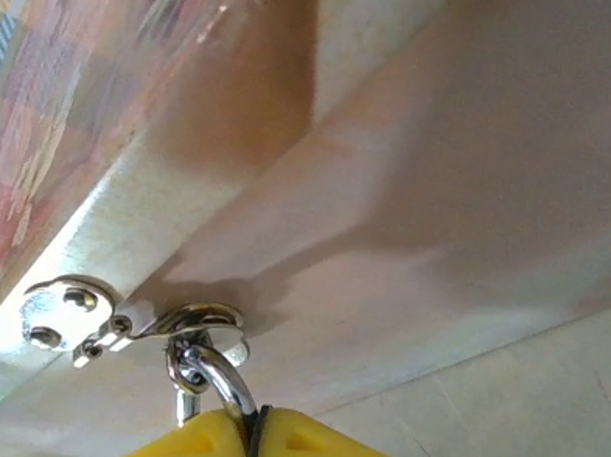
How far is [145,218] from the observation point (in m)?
0.071

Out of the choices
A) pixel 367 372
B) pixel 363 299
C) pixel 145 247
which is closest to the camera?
pixel 145 247

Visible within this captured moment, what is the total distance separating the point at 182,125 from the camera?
2.33 inches

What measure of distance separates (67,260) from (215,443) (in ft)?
0.101

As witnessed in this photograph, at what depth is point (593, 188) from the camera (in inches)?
3.06

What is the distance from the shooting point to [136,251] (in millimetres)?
77

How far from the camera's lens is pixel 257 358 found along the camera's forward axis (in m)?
0.117

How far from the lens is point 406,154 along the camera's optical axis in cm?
6.9

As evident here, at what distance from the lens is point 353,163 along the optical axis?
69mm

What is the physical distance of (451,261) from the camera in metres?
0.091

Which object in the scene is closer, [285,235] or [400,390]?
[285,235]

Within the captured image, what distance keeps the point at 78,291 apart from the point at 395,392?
80mm

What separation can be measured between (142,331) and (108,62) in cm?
4.4

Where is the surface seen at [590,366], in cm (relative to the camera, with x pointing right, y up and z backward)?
(4.7, -2.3, -10.6)

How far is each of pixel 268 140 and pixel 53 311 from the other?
0.148ft

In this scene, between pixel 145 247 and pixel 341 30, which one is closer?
pixel 341 30

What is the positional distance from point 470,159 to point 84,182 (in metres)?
0.044

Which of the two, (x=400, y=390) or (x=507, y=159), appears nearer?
(x=507, y=159)

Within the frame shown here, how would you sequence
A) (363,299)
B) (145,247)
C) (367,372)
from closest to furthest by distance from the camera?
(145,247)
(363,299)
(367,372)

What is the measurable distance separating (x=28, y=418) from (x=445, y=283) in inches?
4.44

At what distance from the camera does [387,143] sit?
67 mm

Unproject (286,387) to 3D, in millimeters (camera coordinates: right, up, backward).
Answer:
(-4, -34, -132)

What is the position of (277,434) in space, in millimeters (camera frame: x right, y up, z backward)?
(-4, -28, -83)
